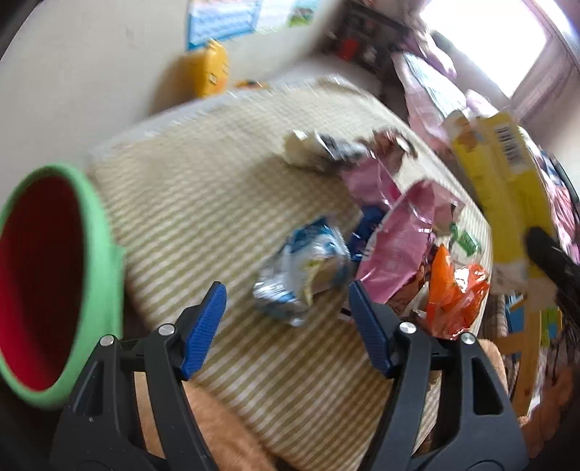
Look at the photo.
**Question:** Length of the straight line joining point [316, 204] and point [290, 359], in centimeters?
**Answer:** 14.9 cm.

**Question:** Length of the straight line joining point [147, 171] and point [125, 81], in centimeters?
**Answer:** 37.3 cm.

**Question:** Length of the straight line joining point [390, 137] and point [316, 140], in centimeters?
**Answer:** 9.6 cm.

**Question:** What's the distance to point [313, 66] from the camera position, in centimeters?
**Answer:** 146.4 cm.

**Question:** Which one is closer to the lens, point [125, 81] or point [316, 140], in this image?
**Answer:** Point [316, 140].

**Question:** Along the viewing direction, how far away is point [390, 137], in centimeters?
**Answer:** 23.3 cm.

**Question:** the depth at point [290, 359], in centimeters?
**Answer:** 15.2 cm.

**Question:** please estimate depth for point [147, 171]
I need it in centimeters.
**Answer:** 19.1 cm.

